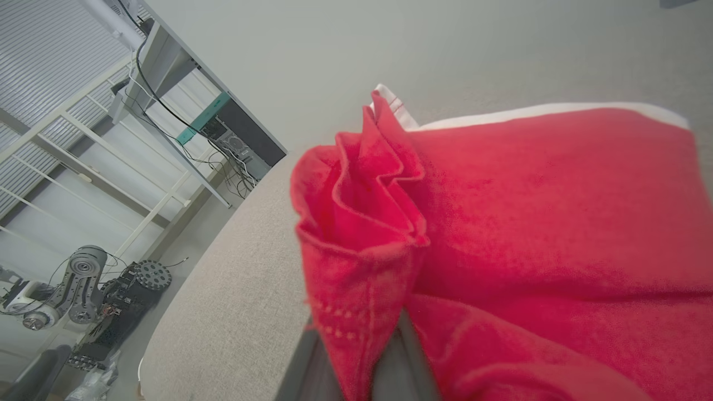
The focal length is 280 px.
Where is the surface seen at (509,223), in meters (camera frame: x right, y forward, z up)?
(0.075, 0.134, 0.000)

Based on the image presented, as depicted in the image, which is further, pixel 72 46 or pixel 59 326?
pixel 72 46

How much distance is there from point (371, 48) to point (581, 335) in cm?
65.9

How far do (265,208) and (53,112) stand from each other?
204.5cm

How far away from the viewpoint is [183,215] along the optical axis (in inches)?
75.68

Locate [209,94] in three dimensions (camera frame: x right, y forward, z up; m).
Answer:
(-1.156, 2.138, 1.014)

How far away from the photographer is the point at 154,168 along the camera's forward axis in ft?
6.100

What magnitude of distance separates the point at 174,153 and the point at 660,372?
1.687 metres

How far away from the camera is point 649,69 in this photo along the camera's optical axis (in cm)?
16.6

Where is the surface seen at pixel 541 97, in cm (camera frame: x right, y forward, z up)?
(14.3, 20.8, 9.8)

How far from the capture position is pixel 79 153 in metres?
1.590

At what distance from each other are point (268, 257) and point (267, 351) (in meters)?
0.113

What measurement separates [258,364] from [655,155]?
0.915 feet

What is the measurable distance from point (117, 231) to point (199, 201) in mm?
515

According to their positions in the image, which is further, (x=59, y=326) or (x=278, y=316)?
(x=59, y=326)

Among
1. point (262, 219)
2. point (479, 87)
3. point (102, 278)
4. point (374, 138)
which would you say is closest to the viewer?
point (374, 138)

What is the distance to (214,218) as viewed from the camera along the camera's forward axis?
1.711 m

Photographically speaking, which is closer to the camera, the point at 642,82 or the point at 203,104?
the point at 642,82

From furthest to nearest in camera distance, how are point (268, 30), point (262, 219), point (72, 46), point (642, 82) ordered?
1. point (72, 46)
2. point (268, 30)
3. point (262, 219)
4. point (642, 82)

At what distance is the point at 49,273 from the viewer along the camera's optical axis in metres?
1.495

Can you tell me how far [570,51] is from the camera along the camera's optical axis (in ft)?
0.771

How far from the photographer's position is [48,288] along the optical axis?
119.2cm

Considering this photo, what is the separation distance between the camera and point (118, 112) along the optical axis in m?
1.162
